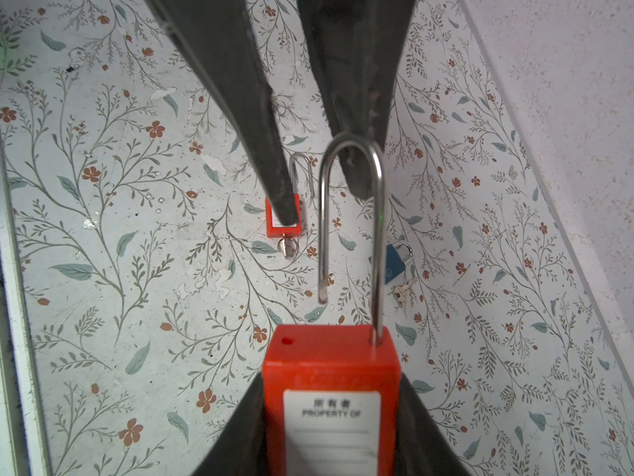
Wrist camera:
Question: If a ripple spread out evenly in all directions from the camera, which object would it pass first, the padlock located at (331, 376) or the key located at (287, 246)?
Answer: the padlock

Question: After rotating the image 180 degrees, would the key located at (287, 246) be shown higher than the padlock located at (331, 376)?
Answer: no

